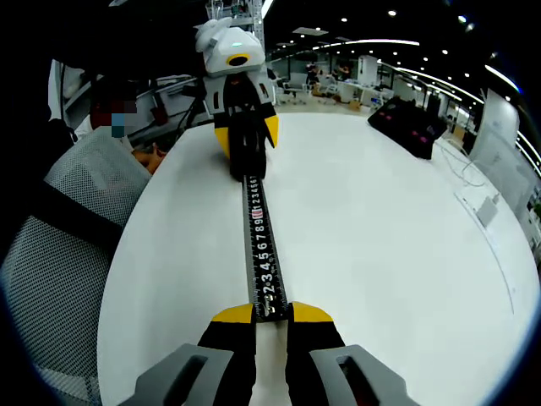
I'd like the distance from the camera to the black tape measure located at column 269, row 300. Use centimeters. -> Approximately 11.7 cm.
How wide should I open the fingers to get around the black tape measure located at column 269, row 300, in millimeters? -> Approximately 25 mm.
